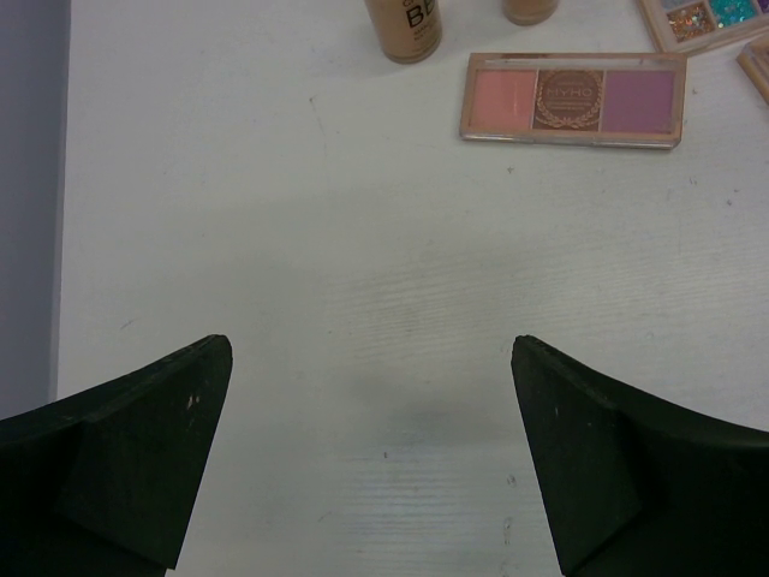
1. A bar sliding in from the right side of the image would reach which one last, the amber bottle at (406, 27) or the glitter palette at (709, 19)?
the amber bottle
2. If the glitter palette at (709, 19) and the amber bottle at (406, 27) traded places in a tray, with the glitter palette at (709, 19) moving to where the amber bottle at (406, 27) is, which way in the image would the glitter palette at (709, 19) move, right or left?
left
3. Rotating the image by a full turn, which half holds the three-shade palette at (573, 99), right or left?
right
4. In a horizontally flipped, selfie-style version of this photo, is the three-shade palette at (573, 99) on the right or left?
left
